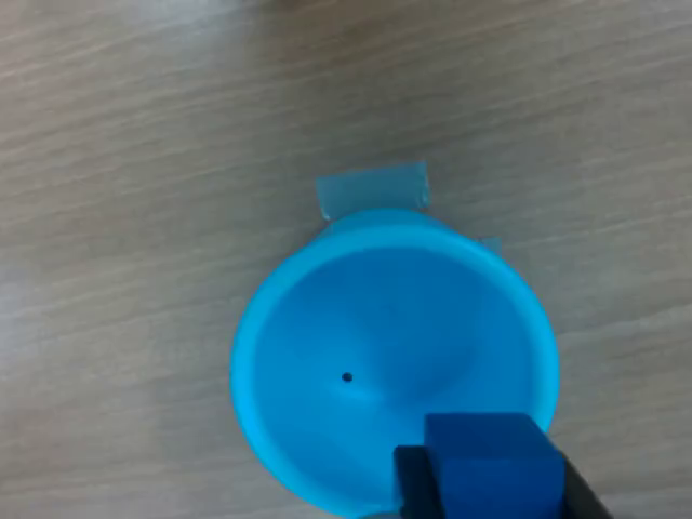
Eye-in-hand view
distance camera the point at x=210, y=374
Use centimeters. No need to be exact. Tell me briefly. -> Estimated at 29 centimetres.
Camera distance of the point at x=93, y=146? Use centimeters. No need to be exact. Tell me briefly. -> 26 centimetres, roughly.
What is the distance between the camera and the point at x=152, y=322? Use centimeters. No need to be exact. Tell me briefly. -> Approximately 28 centimetres.
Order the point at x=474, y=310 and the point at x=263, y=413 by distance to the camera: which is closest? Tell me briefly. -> The point at x=263, y=413, by the look of it.
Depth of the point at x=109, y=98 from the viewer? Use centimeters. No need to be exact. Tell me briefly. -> The point at x=109, y=98 sits about 26 centimetres away.
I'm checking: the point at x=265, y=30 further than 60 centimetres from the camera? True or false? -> False.
